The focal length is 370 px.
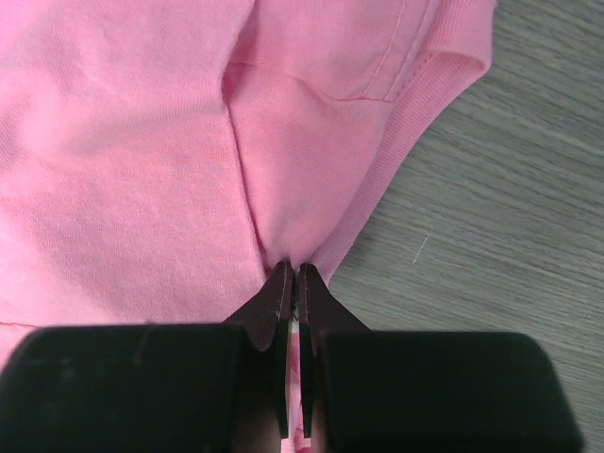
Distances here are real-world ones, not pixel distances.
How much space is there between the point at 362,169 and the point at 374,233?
0.028 m

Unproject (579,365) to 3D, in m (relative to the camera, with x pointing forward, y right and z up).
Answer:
(0.175, 0.132, -0.067)

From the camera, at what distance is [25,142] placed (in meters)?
0.127

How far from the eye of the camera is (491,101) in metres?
0.126

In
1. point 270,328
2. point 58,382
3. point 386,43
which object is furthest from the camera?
point 386,43

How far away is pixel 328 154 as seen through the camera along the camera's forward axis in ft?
0.426

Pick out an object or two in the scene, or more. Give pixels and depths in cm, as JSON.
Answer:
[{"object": "ribbed hem", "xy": [406, 123], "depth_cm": 12.7}, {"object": "cloth", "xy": [142, 142], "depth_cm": 12.9}]

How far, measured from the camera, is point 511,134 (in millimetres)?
130

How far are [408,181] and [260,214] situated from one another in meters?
0.057

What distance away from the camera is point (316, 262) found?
147mm

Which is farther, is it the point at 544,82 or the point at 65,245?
the point at 65,245

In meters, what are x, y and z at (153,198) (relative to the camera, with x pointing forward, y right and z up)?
(0.138, -0.056, 0.010)

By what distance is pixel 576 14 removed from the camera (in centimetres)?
11.4

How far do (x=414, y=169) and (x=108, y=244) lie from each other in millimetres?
122

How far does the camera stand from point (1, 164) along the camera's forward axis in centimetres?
13.0

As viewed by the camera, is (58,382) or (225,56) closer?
(58,382)

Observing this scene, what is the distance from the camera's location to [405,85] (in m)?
0.123

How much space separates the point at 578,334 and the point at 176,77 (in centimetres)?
19.9
